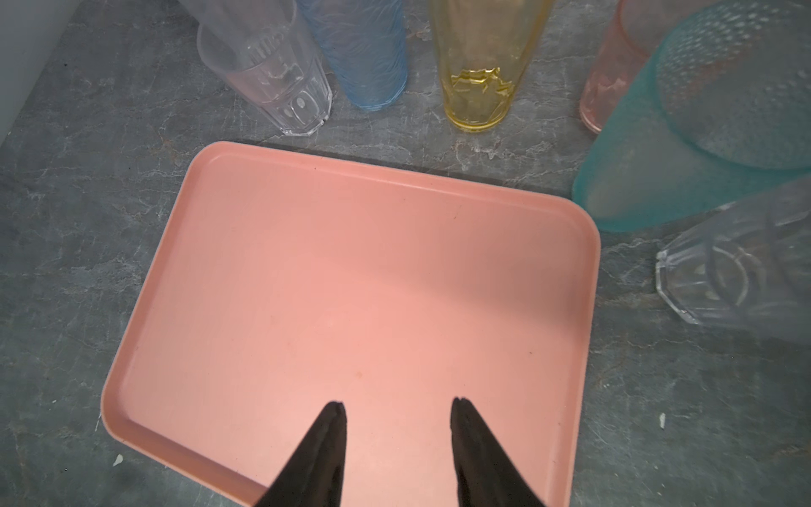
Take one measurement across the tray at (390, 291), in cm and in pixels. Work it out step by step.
Real span ≈ 38.7 cm
Edge pixels: (134, 308), (584, 377)
Span in the image = √((584 - 134)² + (377 - 308)²) = 455 px
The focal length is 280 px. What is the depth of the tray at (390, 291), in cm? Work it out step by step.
Depth = focal length × real span / span in the image = 280 × 38.7 / 455 = 23.8 cm
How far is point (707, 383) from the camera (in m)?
0.19
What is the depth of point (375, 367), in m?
0.23
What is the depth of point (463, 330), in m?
0.22
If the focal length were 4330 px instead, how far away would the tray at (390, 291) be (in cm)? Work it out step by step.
Depth = focal length × real span / span in the image = 4330 × 38.7 / 455 = 368.3 cm
